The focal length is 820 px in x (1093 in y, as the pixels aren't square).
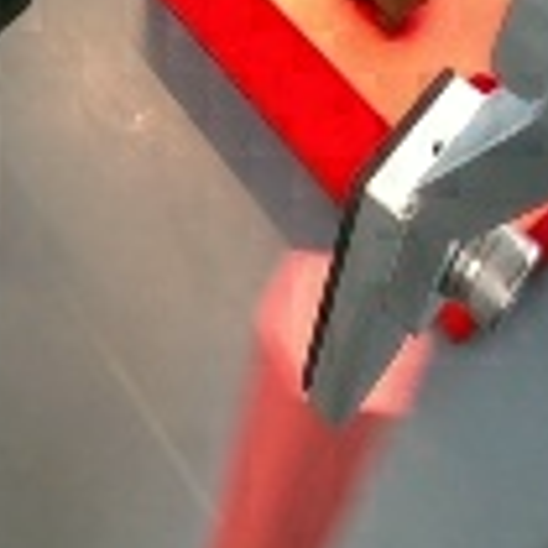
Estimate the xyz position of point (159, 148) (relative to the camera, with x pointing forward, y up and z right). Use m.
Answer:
(0.401, 0.046, -0.057)

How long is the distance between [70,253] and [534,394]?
206 mm

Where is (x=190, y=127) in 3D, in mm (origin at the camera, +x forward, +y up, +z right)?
(411, 55, -43)

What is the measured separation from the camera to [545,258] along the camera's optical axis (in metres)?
0.40

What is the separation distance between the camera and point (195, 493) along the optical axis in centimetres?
31.6

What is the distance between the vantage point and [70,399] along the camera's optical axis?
12.76 inches

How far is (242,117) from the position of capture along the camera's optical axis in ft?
1.38

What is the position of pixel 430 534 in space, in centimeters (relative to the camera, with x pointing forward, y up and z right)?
(32.8, -7.6, 5.9)

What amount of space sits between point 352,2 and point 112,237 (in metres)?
0.14

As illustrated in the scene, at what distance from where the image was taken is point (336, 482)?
0.18 metres

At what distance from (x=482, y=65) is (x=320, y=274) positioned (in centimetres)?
23.7

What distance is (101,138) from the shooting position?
39.7 centimetres

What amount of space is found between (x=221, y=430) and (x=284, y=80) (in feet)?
0.46

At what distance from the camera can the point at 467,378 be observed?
0.37 meters

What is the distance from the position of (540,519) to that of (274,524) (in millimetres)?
180

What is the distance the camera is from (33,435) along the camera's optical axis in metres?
0.31

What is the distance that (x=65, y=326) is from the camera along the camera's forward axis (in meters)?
0.34
